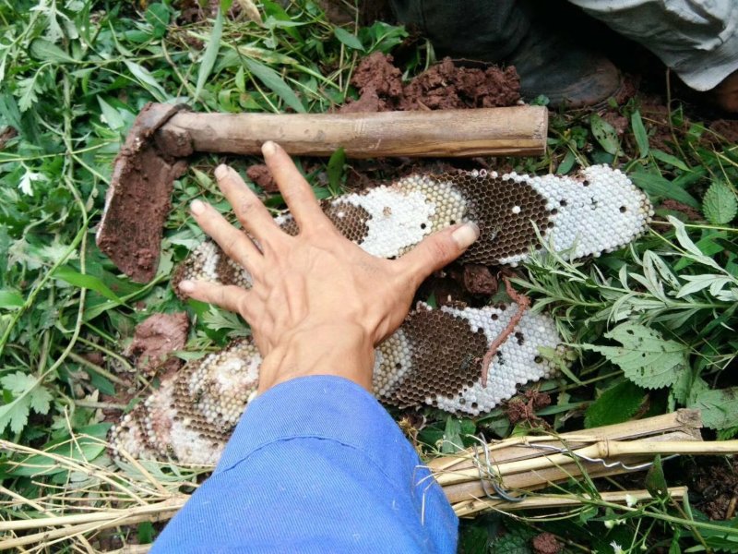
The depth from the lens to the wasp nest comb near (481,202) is 65 centimetres.
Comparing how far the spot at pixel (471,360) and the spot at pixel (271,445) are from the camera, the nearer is the spot at pixel (271,445).
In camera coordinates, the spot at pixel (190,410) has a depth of 68 centimetres.
